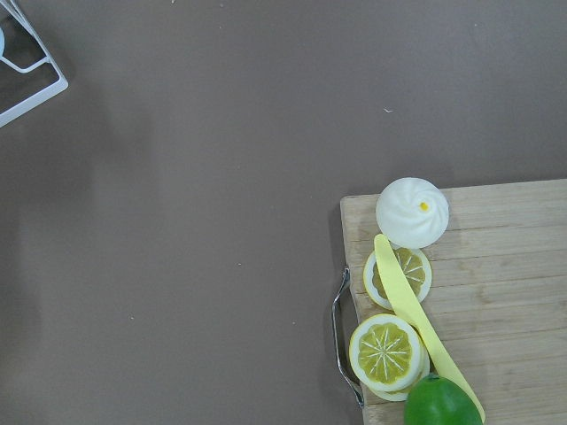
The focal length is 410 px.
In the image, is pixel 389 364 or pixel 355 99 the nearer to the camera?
pixel 389 364

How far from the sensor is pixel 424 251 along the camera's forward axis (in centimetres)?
35.9

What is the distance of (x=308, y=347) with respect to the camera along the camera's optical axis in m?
0.358

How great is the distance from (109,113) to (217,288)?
18.9 cm

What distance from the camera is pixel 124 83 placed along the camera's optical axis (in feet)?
1.265

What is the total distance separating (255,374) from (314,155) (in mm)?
201

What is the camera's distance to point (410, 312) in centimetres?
34.0

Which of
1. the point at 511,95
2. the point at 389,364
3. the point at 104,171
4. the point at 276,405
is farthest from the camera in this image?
the point at 511,95

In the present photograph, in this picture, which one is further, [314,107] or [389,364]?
[314,107]

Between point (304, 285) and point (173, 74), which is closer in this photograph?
point (304, 285)

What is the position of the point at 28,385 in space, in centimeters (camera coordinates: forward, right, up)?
(34.2, -21.3, -14.3)

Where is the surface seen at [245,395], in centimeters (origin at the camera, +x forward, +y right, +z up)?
(35.0, -3.2, -15.3)

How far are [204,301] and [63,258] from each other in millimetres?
129

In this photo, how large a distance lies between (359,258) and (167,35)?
0.276 meters

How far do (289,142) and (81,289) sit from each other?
0.225 meters

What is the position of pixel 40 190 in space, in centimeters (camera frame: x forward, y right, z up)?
(36.7, -21.7, 2.2)

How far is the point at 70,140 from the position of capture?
1.231ft

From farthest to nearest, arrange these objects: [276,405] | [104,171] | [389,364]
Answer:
[104,171] > [276,405] > [389,364]

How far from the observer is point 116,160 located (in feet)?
1.229

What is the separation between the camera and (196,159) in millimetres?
378

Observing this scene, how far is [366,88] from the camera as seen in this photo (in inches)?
15.63

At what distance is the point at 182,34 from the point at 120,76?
0.238ft

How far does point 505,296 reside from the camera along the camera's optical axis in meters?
0.356
